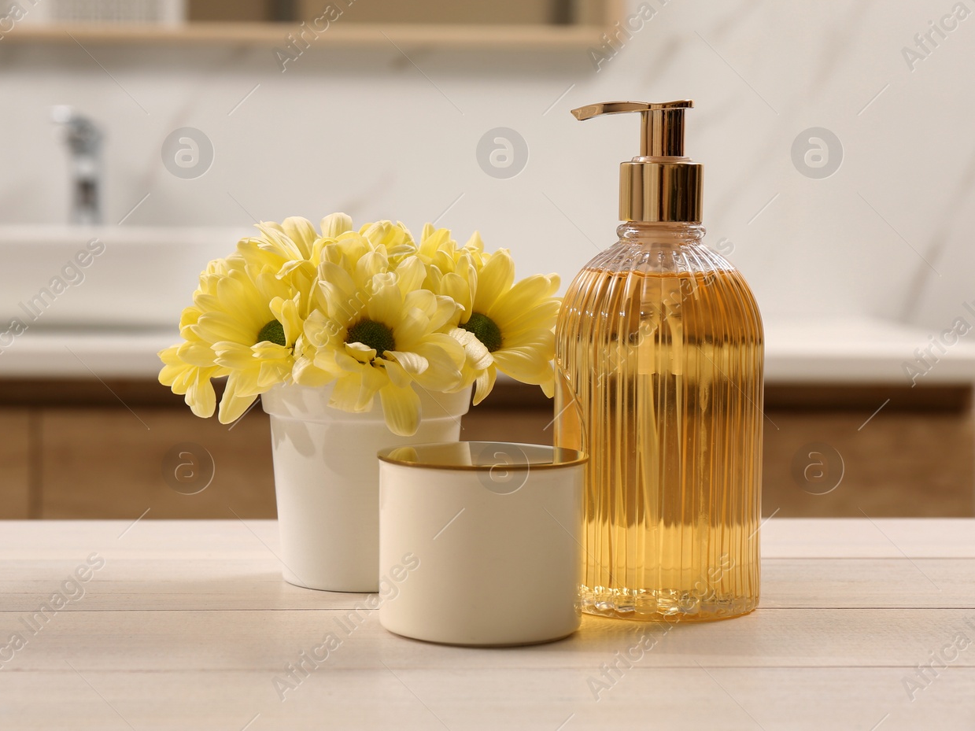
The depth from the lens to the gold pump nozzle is 26.7 inches.
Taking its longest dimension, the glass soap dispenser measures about 8.1 inches.
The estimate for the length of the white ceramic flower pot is 3.2 inches.
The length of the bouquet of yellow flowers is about 6.1 inches.
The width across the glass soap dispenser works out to 2.9 inches.
